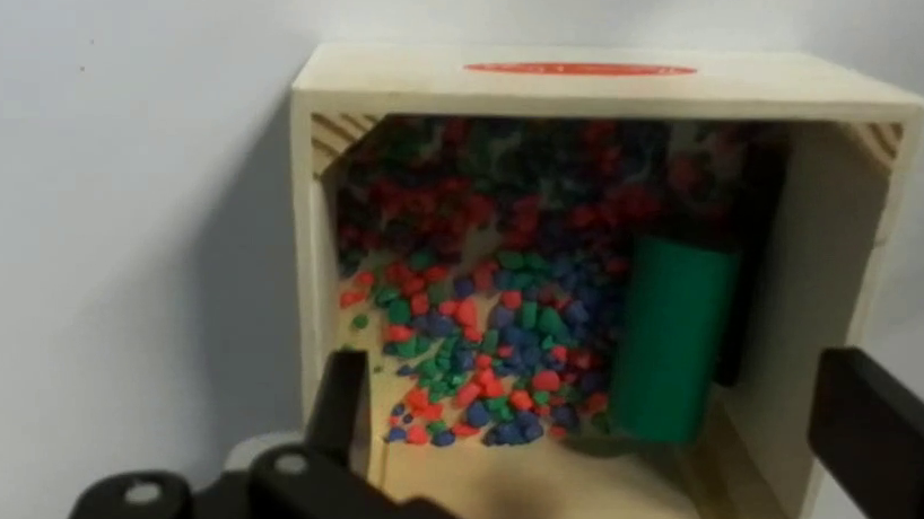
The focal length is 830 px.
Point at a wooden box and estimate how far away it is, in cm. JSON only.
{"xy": [575, 499], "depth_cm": 24.9}
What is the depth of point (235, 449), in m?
0.258
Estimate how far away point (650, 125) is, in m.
0.227
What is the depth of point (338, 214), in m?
0.233
